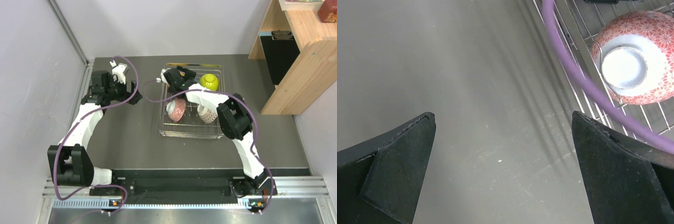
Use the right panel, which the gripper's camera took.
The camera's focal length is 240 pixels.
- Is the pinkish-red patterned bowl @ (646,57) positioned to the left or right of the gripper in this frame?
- Right for the pinkish-red patterned bowl @ (646,57).
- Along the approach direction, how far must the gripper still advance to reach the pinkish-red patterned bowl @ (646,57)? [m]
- It's 0.098 meters.
